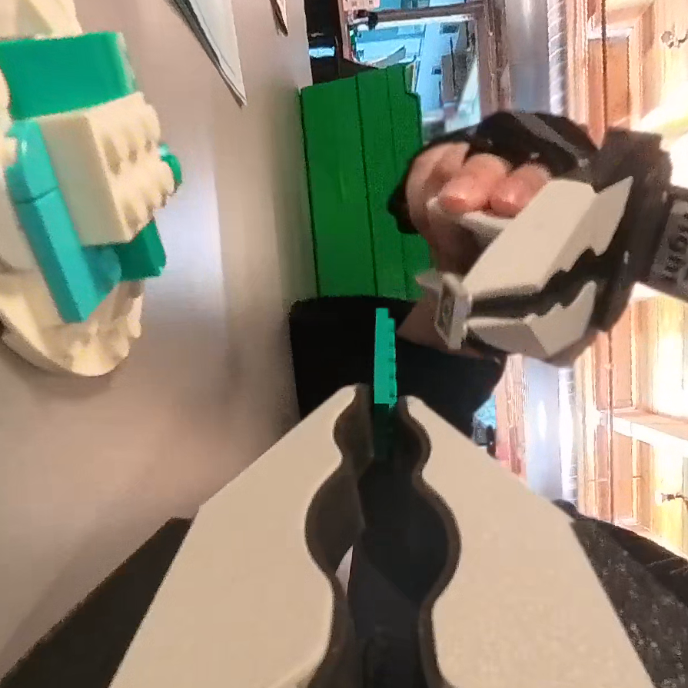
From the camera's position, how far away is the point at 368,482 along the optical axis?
1.131 ft

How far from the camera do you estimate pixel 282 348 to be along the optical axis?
33.5 centimetres

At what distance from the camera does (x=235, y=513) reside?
9.3cm

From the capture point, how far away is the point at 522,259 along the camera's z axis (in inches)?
7.51

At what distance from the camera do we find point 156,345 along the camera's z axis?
0.481ft

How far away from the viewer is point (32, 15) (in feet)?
0.32

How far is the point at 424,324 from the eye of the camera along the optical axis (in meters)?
0.36

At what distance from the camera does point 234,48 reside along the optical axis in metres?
0.29

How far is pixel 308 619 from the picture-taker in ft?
0.24
